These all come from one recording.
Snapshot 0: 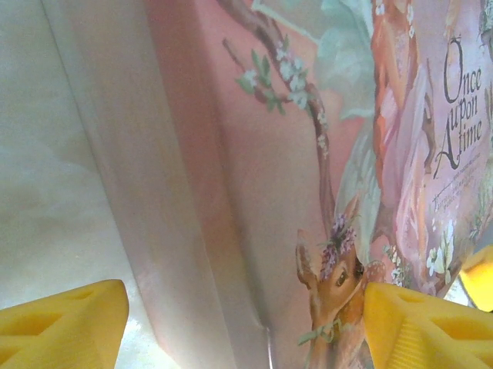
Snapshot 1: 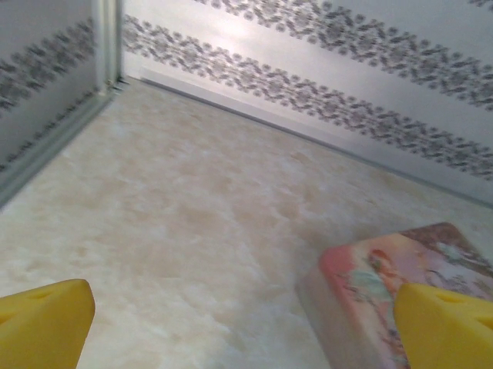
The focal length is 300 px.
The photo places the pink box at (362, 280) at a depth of 32.4 centimetres.
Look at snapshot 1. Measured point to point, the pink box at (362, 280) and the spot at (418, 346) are 25.9 centimetres apart.
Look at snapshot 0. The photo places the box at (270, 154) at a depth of 5.7 centimetres.
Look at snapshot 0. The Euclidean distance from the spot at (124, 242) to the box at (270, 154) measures 9.1 centimetres.
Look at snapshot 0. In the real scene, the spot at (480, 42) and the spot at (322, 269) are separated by 14.9 centimetres, point to point.
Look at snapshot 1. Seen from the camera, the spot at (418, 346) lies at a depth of 8.4 centimetres.
